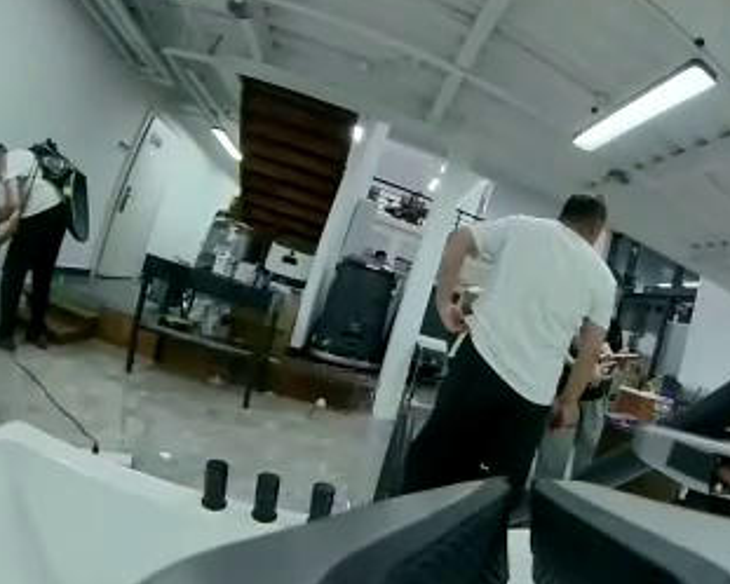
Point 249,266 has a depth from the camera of 3.890 m.
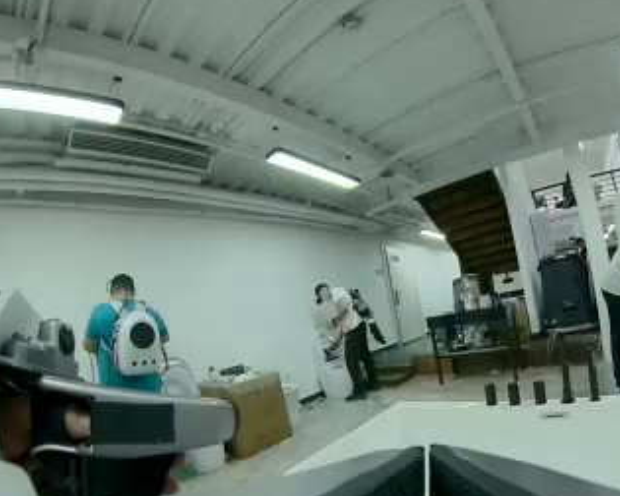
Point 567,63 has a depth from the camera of 1.844 m.
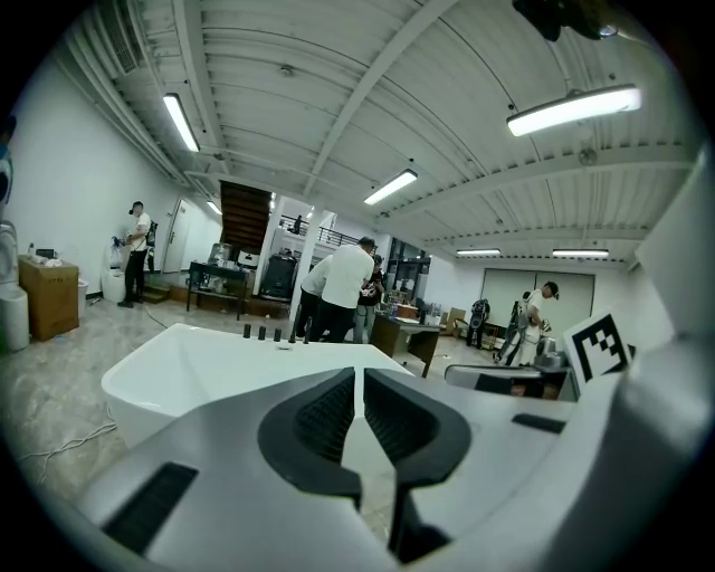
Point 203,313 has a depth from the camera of 2.441 m.
